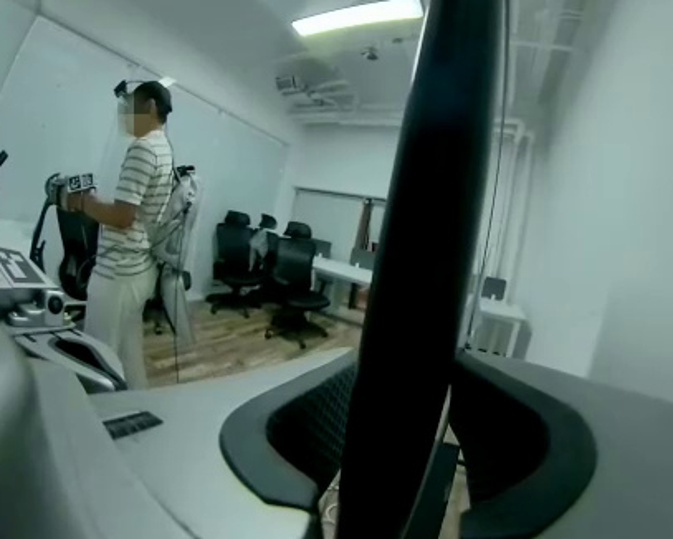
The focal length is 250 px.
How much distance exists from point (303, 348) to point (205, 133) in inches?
105.05

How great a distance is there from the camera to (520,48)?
4.563ft

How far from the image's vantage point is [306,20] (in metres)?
1.55

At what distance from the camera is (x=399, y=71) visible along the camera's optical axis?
104.62 inches

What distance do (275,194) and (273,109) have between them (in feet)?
4.18

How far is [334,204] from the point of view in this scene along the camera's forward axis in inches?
148.35

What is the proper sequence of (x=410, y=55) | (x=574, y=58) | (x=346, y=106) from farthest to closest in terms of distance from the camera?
(x=346, y=106)
(x=410, y=55)
(x=574, y=58)

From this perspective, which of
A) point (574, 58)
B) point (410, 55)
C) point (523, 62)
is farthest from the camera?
point (410, 55)

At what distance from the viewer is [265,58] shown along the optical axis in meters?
2.83

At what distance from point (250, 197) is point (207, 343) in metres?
2.04

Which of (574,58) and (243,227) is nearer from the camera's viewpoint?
(574,58)

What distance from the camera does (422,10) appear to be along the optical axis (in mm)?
1110

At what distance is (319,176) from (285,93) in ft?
4.50

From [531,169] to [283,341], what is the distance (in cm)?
341.3

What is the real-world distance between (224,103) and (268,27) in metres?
1.26

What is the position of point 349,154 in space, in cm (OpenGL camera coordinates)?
(13.7, 170.8, -352.4)

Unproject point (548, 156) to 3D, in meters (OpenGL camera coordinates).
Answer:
(2.328, 1.238, -1.933)

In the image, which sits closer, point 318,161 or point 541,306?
point 541,306

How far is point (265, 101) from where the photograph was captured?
3181 millimetres

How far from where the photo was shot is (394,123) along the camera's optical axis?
9.427ft

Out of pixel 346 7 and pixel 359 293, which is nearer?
pixel 346 7

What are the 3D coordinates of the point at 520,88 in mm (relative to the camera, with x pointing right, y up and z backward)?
(2039, 2112, -1887)

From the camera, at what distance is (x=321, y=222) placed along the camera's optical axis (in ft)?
12.81
